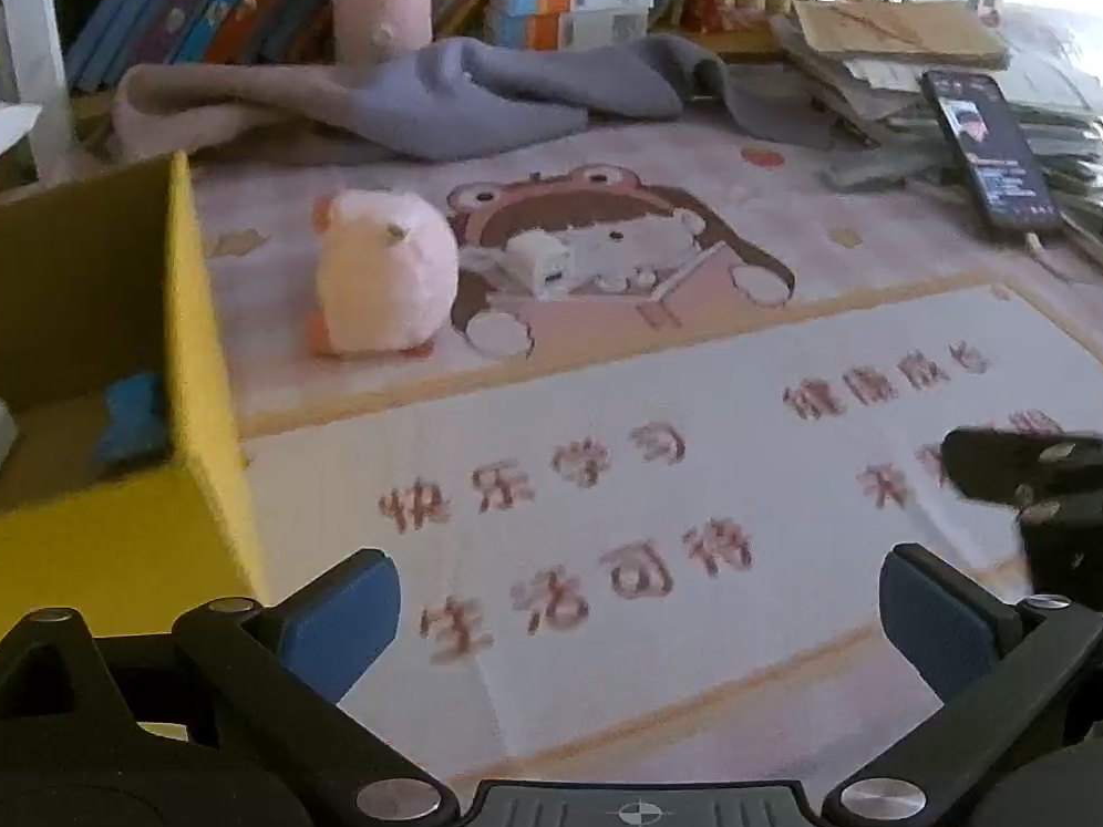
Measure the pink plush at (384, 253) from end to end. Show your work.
Physical size ≈ 7.9 cm
Edge pixels: (381, 352), (387, 192)
Size in pixels = sqrt((387 - 381)^2 + (352 - 192)^2) = 160 px
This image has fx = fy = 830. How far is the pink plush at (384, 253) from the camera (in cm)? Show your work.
Distance from the camera = focal length * physical size / size in pixels = 830 * 7.9 / 160 = 41.0 cm
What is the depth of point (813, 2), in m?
0.783
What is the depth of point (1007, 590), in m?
0.318
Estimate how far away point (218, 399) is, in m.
0.297
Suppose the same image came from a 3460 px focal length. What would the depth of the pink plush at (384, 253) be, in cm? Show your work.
Distance from the camera = focal length * physical size / size in pixels = 3460 * 7.9 / 160 = 170.8 cm
